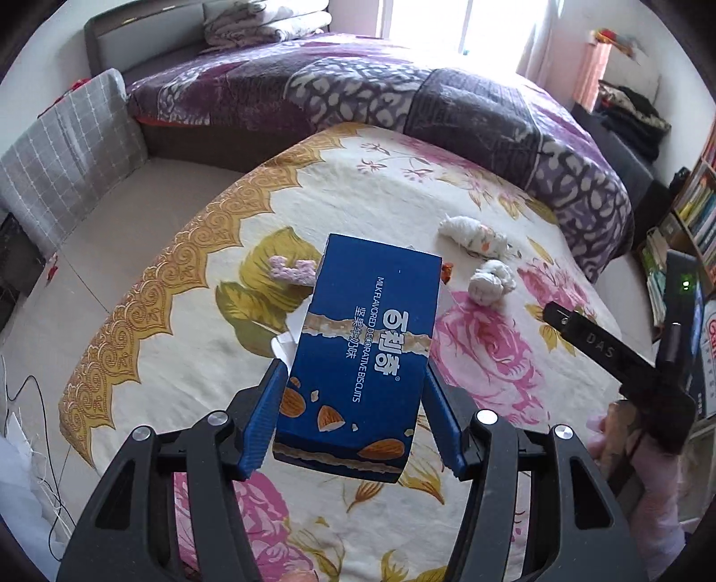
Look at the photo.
Would turning the camera right swing it toward or away from the floral cloth at (187,338)?
Away from

Measuring sideways from the floral cloth at (187,338), which edge of the frame, left or right, could a ruler reach only in the longest distance?
Right

